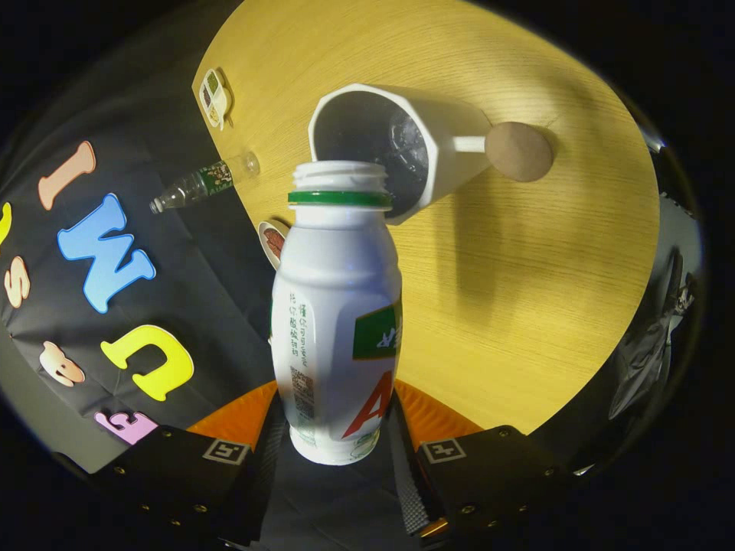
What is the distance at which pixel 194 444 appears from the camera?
5.2cm

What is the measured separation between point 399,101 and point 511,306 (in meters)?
0.26

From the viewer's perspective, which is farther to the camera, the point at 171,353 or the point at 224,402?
the point at 224,402

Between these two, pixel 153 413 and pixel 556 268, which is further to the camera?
pixel 153 413

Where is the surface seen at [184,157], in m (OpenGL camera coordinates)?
(-0.553, 0.439, -0.539)

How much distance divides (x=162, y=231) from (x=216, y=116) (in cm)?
42.6

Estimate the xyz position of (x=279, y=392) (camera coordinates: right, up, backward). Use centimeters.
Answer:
(-4.3, -6.8, -10.8)

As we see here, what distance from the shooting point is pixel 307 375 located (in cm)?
8.9

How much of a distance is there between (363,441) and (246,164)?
1.699 feet

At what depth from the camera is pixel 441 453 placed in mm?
62

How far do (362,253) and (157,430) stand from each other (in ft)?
0.38

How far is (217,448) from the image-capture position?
0.06 meters

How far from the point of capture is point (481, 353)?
0.33m

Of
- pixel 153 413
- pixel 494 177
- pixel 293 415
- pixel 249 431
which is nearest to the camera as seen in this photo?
pixel 249 431

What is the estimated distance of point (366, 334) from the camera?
0.09 m

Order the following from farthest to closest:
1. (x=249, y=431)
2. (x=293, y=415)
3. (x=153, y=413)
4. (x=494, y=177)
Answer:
(x=153, y=413)
(x=494, y=177)
(x=293, y=415)
(x=249, y=431)

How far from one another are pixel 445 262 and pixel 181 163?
804 mm

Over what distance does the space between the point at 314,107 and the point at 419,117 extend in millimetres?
231

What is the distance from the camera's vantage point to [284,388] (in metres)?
0.10

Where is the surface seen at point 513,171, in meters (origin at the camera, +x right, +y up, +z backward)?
(0.056, 0.045, -0.075)

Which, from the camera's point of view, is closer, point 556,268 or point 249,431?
point 249,431

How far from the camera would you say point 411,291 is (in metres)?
0.35

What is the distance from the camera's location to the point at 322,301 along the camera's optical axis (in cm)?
8.1
